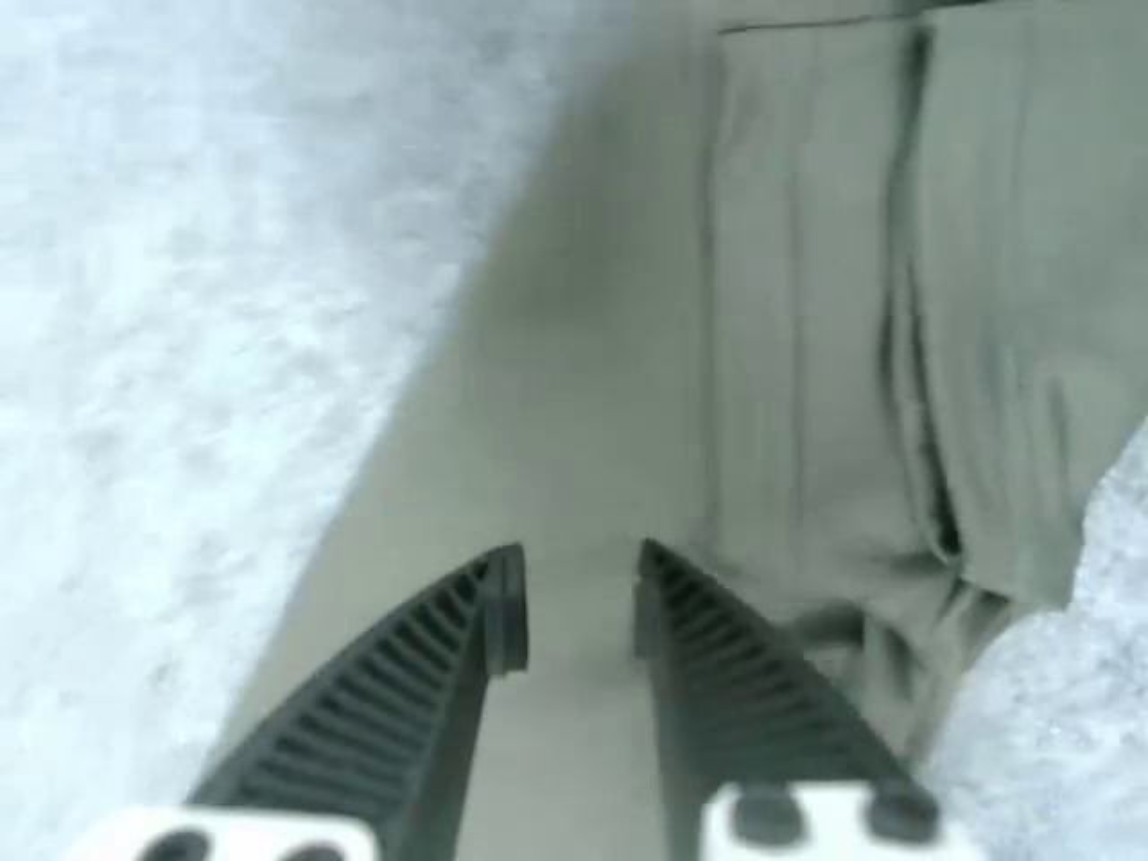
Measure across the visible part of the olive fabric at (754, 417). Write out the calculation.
Physical size ≈ 15.3 cm
Endpoints: (477, 270), (1069, 585)
Size in pixels = √((1069 − 477)² + (585 − 270)²) = 671 px
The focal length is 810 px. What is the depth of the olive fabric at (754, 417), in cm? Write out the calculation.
Depth = focal length × physical size / size in pixels = 810 × 15.3 / 671 = 18.5 cm
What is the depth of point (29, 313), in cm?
20.4
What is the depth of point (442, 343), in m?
0.194
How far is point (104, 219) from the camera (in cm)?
19.7
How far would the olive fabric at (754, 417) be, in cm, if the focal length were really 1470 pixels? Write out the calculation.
Depth = focal length × physical size / size in pixels = 1470 × 15.3 / 671 = 33.5 cm
